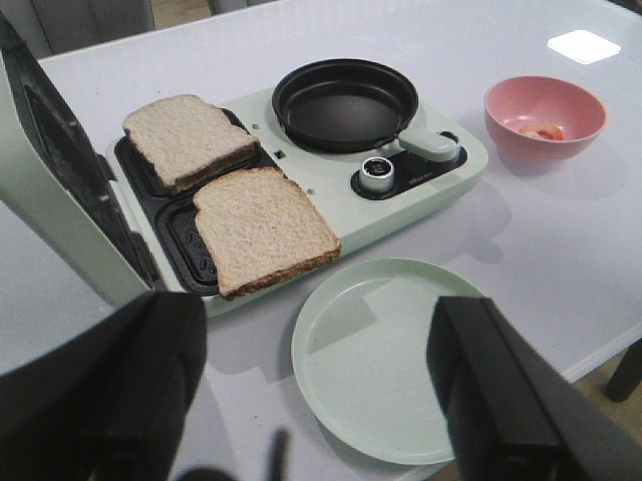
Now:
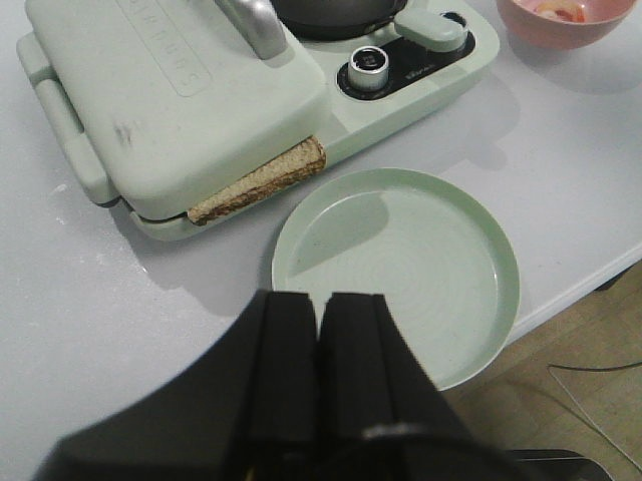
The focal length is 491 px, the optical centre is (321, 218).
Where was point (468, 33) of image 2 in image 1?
[461, 148]
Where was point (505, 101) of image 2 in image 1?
[497, 204]
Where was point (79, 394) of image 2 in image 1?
hidden
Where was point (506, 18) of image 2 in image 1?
[494, 137]
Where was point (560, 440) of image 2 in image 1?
out of view
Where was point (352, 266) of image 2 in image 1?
[364, 345]
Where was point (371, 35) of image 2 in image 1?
[379, 149]
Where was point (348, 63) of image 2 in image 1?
[360, 170]
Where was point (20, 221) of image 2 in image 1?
[68, 303]
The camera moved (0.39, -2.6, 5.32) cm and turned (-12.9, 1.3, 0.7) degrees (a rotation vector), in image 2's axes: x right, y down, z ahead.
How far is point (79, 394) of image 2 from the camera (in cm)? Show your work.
Same point in image 1: hidden, so can't triangulate
Depth ≈ 35.0 cm
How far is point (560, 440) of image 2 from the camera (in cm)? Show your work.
Same point in image 1: out of view, so can't triangulate
Depth ≈ 105.0 cm
